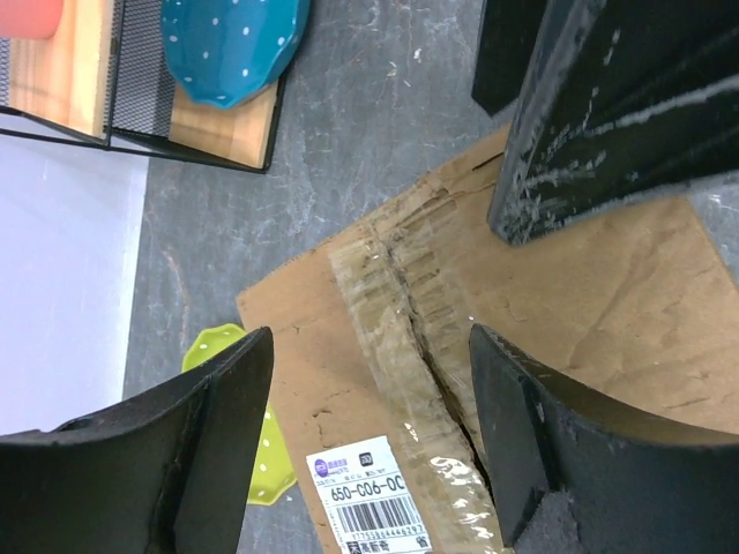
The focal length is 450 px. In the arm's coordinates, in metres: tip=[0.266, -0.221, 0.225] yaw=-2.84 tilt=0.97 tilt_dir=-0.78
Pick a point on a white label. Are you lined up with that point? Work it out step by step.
White label: pixel (360, 484)
Going straight down, the gripper lands at: (408, 325)
Offset right in the image ≈ -0.024 m
Offset up in the image ≈ -0.069 m
Image right, in the arm's axes = (cos(yaw), sin(yaw)) = (cos(-2.84), sin(-2.84)) = (-0.955, -0.297)
Image up, in the arm's axes = (-sin(yaw), cos(yaw)) = (0.297, -0.955)
Move = offset right × image right + offset up × image up = -0.024 × (-0.955, -0.297) + (-0.069) × (0.297, -0.955) = (0.002, 0.073) m
Goal = tip + move = (0.266, -0.221) + (0.002, 0.073) = (0.268, -0.148) m
Distance to move = √(0.002² + 0.073²) = 0.073 m
Lined up (within 0.02 m)? 0.073 ≥ 0.02, so no
